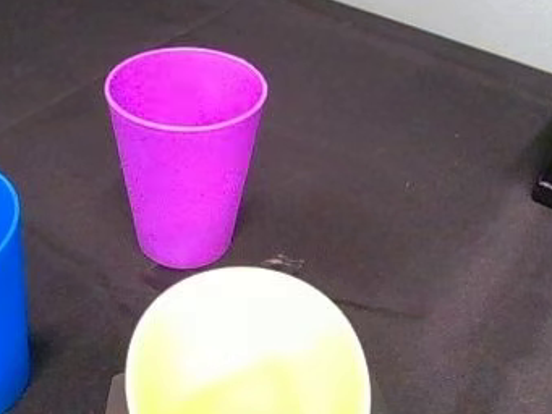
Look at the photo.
Input: What's the z-distance of pixel (115, 105) from the camera? Roughly is fine.
Output: About 0.23 m.
Input: Estimate depth: the lime yellow-green cup located at (246, 398). Roughly is fine.
Output: Approximately 0.19 m.
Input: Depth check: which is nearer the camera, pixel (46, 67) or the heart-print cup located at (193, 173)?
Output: I don't see any heart-print cup in this image.
Input: Say which is nearer to the lens: pixel (44, 54) or pixel (146, 191).
Output: Pixel (146, 191), it seems.
Input: Where in the image do you see the purple cup, and how far from the camera (in meters)?
Output: (182, 154), 0.23 m
